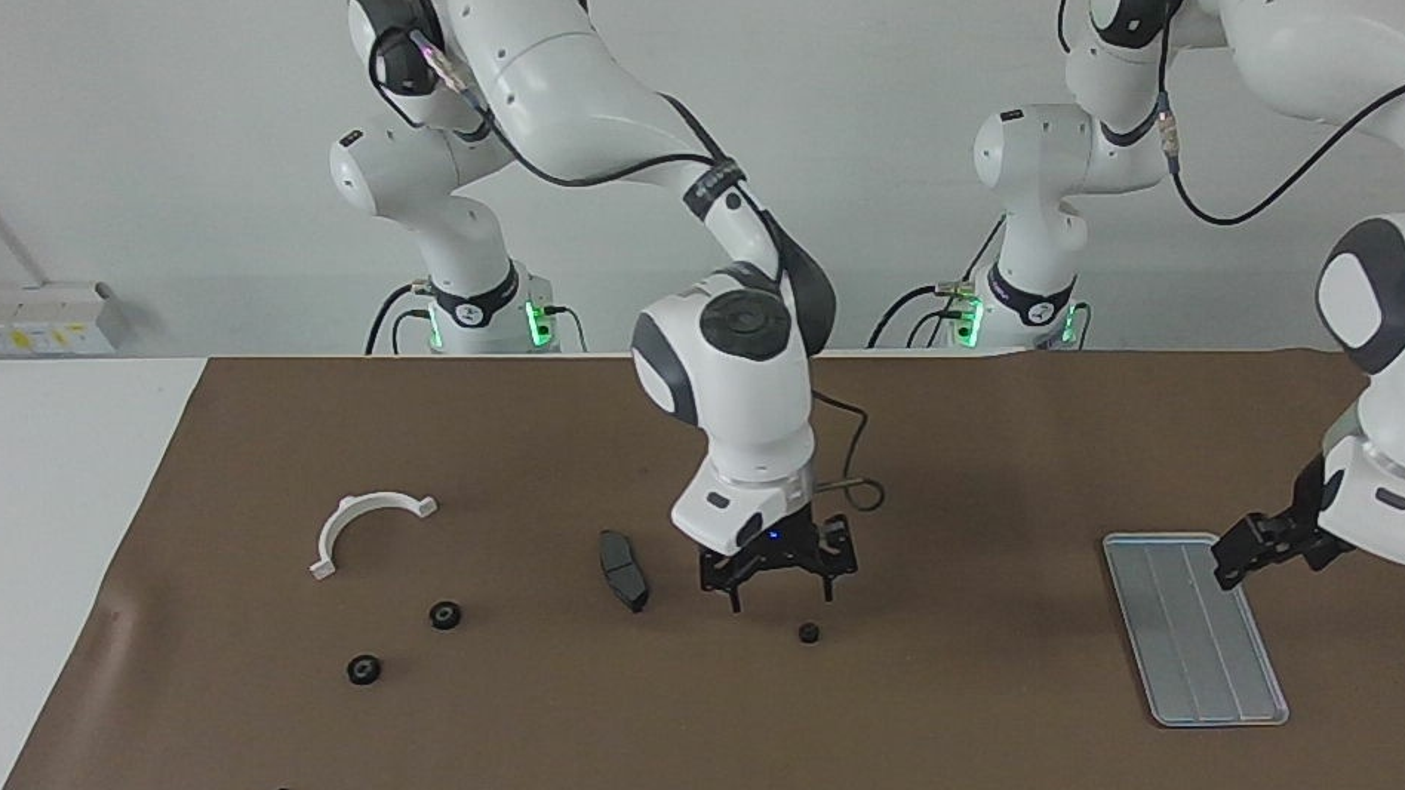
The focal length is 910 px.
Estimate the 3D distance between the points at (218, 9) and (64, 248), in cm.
65.9
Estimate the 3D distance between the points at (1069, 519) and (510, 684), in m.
0.667
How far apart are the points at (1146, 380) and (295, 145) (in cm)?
148.5
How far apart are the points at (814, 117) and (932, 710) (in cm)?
116.7
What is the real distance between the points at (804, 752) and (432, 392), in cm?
68.9
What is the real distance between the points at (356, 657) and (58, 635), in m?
0.326
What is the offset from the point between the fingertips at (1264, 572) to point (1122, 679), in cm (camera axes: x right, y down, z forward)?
-6.8, 12.0, 15.0
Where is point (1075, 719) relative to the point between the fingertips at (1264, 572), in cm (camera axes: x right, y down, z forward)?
-12.7, 15.8, 12.6
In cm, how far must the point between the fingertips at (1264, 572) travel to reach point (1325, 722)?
24.9
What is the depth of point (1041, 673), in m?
0.969
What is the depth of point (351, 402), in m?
1.182
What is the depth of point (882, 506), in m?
1.099
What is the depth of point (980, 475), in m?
1.133
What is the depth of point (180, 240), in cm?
177.5
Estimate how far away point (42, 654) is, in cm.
96.0
